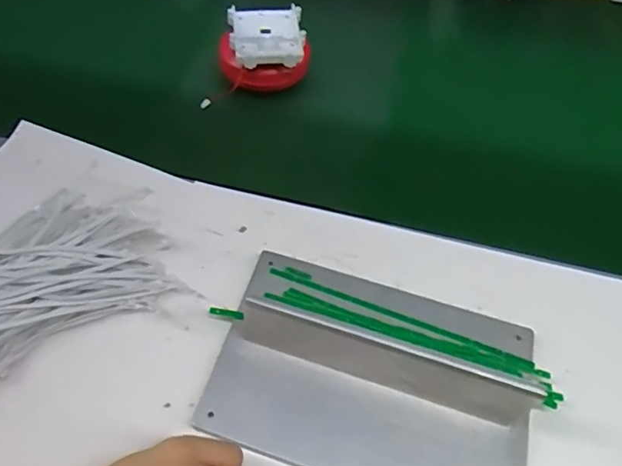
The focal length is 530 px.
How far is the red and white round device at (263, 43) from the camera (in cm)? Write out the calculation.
Edges: (217, 49), (310, 49)
True span: about 8.8 cm
Apparent span = 310 - 217 = 93 px
Depth = focal length * true span / apparent span = 530 * 8.8 / 93 = 50.2 cm
